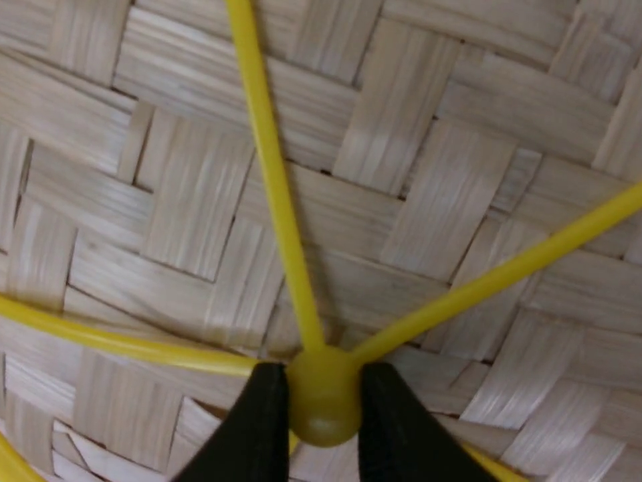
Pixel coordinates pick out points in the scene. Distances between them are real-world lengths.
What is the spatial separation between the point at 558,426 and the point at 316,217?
0.069 meters

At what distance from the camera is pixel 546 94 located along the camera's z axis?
107 mm

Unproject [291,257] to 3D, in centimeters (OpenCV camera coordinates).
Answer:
(-0.5, 0.3, 11.4)

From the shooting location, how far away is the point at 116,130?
114 millimetres

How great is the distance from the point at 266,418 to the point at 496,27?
7.3cm

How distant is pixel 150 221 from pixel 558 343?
8.4 centimetres

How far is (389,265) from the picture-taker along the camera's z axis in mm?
121

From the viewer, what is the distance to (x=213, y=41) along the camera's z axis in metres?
0.106

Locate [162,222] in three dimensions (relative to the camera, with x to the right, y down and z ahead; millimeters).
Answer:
(-31, -4, 118)

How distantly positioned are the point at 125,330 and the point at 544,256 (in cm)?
8.7

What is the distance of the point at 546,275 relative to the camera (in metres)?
0.118

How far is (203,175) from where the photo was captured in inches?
4.50

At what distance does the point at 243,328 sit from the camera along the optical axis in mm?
125

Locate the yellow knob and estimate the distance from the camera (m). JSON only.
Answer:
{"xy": [323, 402], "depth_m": 0.109}

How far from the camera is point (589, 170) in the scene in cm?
11.1
